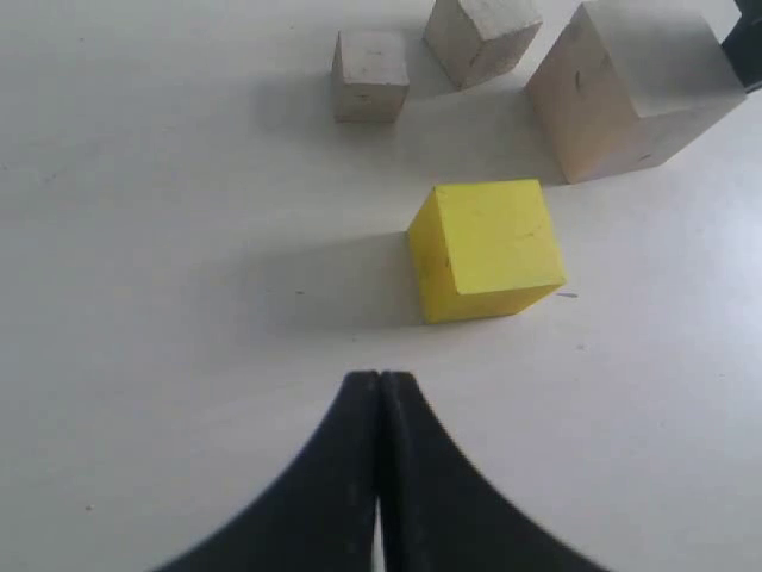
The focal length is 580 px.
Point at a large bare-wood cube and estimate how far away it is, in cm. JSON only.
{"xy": [625, 89], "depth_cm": 32.4}
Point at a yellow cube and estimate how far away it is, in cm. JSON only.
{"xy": [488, 249], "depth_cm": 29.3}
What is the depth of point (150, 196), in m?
0.334
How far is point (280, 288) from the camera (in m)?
0.329
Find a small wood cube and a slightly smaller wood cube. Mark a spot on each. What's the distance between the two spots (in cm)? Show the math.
Small wood cube: at (479, 33), depth ≈ 36.0 cm
Slightly smaller wood cube: at (370, 74), depth ≈ 34.5 cm
Offset across the image ≈ 7.2 cm
Depth offset = 36.0 − 34.5 = 1.5 cm
Total distance = √(offset across the image² + depth offset²) = √(7.2² + 1.5²) = 7.4 cm
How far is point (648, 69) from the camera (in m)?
0.331
